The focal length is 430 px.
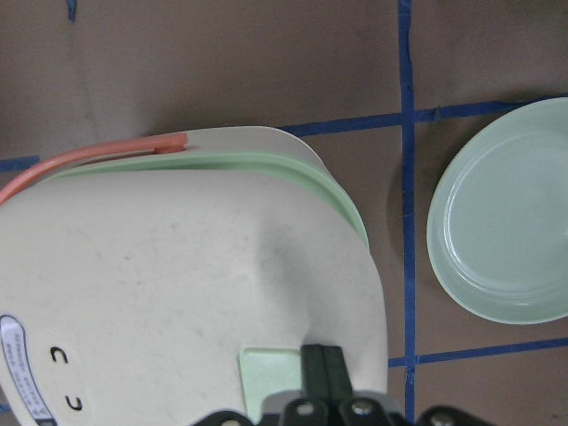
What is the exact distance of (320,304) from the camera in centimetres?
16.4

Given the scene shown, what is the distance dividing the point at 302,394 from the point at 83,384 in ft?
0.399

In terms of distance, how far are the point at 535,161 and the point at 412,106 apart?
116 millimetres

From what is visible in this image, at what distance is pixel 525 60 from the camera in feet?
1.101

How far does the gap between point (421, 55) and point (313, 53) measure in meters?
0.084

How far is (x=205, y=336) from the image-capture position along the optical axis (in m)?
0.177

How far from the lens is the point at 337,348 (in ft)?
0.499

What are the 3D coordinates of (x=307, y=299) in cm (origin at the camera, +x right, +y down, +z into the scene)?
(0.9, 3.3, 16.4)

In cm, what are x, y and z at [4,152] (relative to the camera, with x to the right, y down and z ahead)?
(-22.7, -4.9, 35.1)

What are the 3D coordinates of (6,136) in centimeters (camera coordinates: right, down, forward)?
(-22.3, -6.1, 34.7)

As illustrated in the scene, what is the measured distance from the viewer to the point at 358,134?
0.352 m

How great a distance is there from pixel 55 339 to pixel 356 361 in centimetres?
13.3

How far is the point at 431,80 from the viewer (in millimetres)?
339

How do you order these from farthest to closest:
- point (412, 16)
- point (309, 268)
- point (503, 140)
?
point (503, 140)
point (412, 16)
point (309, 268)

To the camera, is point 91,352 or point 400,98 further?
point 400,98

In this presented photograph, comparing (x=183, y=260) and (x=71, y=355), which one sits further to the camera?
(x=71, y=355)

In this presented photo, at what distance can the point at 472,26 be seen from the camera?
0.327 metres

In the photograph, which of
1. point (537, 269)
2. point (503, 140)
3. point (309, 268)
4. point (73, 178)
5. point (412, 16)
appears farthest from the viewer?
point (537, 269)

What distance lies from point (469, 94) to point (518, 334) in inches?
9.58

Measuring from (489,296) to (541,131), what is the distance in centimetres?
15.1

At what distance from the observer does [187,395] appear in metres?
0.188

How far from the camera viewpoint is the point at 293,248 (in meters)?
0.162

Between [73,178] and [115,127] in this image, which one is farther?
[115,127]
